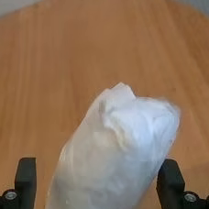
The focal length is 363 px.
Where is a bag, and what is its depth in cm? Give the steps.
Pixel: (110, 166)
Edge pixels: (62, 150), (142, 195)
Size in pixels = sqrt((142 - 62)**2 + (195 - 150)**2) = 92 px
Actual size ~ 3.6 cm
Distance = focal length * actual size / size in pixels = 363 * 3.6 / 92 = 14.2 cm
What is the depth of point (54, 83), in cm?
37.0
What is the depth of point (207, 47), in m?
0.298
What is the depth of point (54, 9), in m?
0.487
